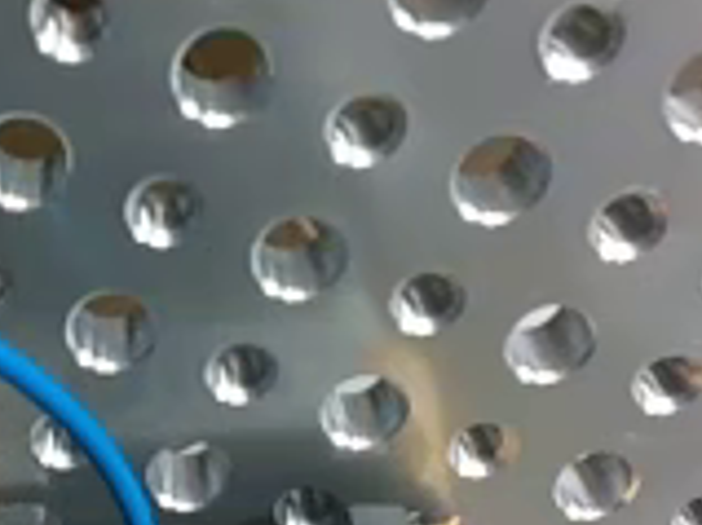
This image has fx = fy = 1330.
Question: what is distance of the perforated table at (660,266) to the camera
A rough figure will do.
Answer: 138 millimetres.

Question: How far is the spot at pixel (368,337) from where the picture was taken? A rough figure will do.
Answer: 136 millimetres.

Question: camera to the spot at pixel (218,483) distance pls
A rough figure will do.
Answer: 143 millimetres.

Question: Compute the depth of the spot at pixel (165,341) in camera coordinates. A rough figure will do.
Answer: 133 millimetres.

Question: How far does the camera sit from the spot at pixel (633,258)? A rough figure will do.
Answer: 137 millimetres.

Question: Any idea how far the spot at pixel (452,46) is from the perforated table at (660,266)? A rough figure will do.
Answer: 33 millimetres.

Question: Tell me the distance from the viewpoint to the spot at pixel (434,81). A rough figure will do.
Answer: 125 millimetres.

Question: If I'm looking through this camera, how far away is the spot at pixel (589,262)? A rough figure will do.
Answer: 137 millimetres.

